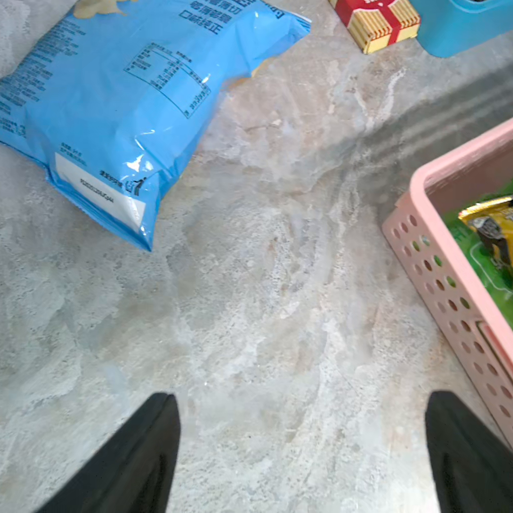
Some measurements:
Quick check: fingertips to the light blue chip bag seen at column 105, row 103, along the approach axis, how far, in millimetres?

150

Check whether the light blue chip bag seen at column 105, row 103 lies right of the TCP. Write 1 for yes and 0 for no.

0

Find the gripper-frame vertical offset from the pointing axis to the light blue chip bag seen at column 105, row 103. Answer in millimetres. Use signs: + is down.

-53

